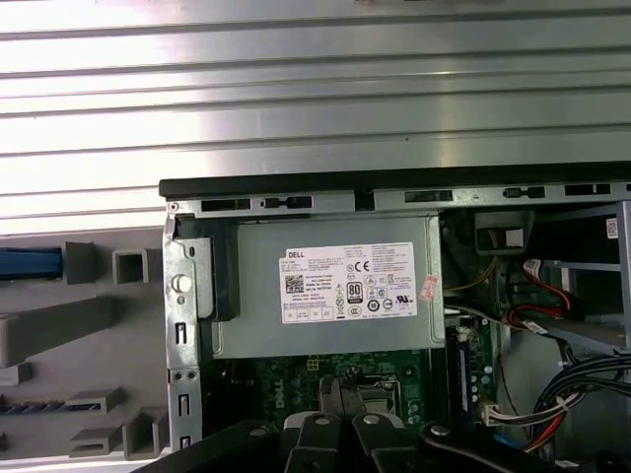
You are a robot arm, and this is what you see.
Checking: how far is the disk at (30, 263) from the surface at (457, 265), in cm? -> About 36.4 cm
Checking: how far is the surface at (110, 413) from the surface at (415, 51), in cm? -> About 45.8 cm
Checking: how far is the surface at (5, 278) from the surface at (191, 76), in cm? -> About 23.8 cm
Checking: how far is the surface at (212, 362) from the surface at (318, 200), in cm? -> About 11.2 cm
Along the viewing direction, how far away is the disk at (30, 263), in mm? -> About 295 mm
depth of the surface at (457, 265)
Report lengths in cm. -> About 37.3 cm
